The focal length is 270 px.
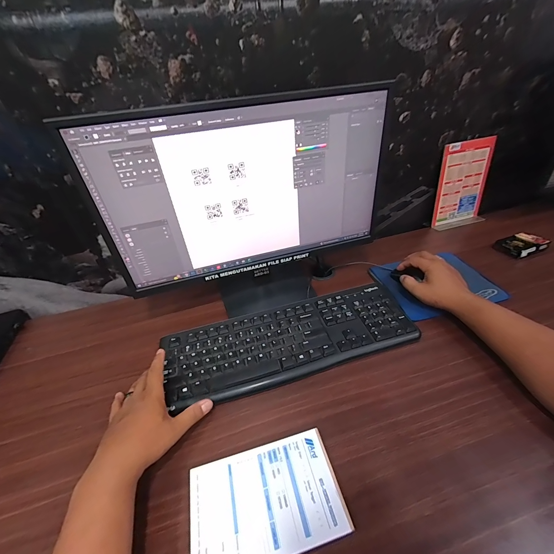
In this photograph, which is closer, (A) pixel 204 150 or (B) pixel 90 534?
(B) pixel 90 534

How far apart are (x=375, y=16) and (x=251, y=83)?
243 mm

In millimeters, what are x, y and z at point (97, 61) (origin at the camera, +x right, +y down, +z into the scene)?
(-273, -329, 413)

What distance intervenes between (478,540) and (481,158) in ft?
2.599

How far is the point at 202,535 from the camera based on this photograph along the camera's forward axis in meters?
0.289

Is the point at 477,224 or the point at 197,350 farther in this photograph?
the point at 477,224

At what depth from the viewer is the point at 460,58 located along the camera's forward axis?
0.558 m

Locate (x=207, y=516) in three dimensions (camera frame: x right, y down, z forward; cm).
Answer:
(-7.7, 26.5, 30.1)

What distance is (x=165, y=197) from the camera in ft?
1.406

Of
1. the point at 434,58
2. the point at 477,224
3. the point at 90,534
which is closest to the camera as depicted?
the point at 90,534

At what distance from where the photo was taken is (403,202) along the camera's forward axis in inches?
28.87

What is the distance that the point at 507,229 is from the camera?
744 millimetres

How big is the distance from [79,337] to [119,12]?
552 millimetres

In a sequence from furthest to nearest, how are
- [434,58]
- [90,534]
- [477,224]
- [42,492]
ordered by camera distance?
1. [477,224]
2. [434,58]
3. [42,492]
4. [90,534]

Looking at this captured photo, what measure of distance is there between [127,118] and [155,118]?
36 millimetres

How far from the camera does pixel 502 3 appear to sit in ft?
1.697

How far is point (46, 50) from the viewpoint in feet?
1.284

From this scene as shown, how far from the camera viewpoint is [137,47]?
1.372 feet

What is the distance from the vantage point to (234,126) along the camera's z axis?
1.319 feet

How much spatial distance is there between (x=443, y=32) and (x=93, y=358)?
90.1 cm

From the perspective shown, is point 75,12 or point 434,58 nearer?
point 75,12

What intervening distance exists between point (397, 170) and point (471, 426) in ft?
1.840

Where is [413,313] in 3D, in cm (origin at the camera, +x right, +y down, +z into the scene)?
(26.1, 6.9, 51.8)
